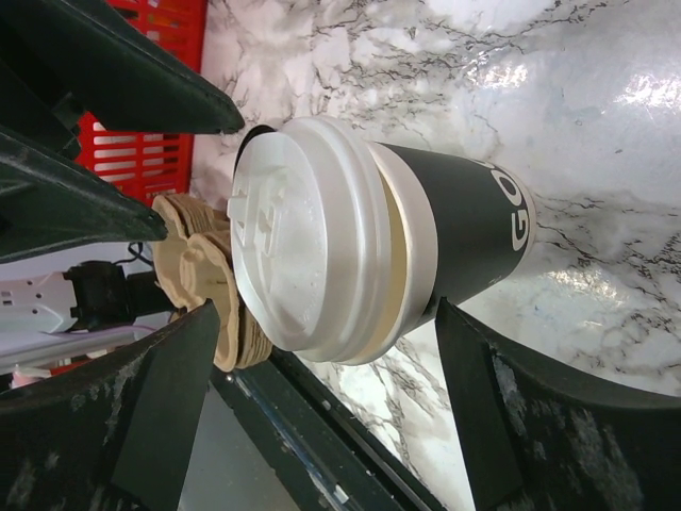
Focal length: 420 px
The horizontal offset in the image from the tool tip to the white lid at (309, 208) is 0.4 centimetres to the left.
Counting only the direction the gripper points, the white lid at (309, 208) is ahead of the jaw tips by 1.4 centimetres.
